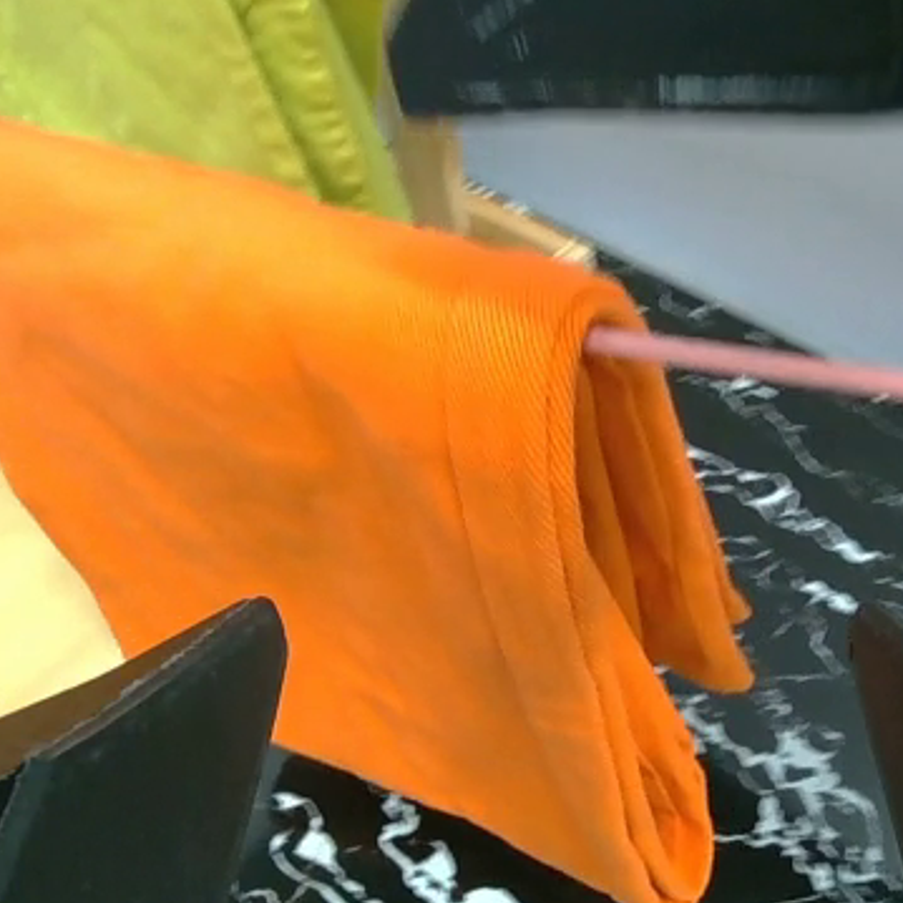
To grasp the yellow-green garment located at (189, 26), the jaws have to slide left.
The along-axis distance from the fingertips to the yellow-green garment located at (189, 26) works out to 311 mm.
